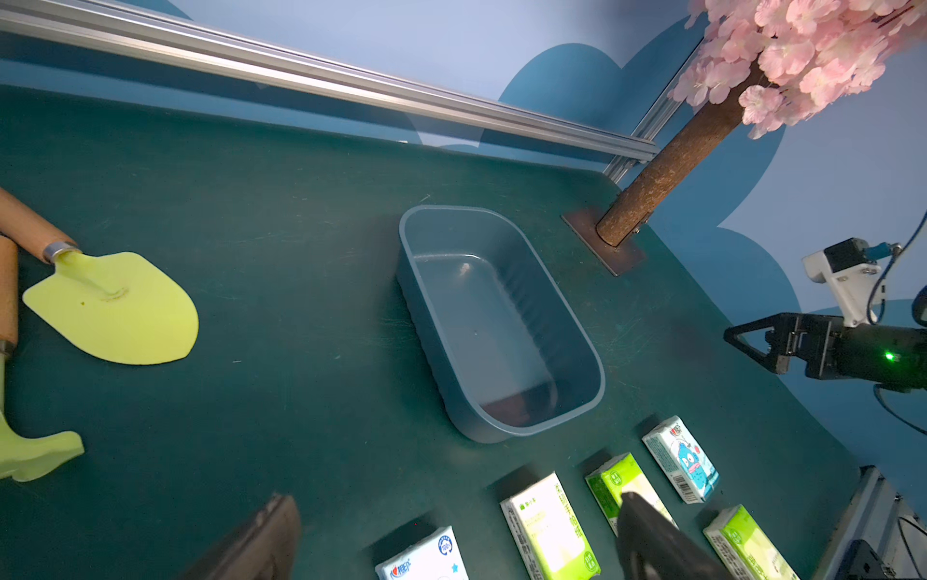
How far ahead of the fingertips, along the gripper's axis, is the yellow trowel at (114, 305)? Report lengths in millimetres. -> Around 147 mm.
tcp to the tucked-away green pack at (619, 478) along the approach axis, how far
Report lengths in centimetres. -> Around 14.0 cm.
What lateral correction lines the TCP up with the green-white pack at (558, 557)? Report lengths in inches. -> 3.0 in right.
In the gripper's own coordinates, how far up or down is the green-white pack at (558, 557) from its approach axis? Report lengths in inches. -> 6.8 in down.
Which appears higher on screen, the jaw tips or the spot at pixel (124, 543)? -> The jaw tips.
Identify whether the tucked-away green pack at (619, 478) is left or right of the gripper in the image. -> Right.
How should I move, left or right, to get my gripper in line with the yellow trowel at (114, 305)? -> Left.
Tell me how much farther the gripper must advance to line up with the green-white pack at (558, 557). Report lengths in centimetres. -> Around 7.7 cm.
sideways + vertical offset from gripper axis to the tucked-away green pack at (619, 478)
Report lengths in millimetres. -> 150 mm right; 175 mm down.
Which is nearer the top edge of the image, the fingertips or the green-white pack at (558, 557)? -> The fingertips.
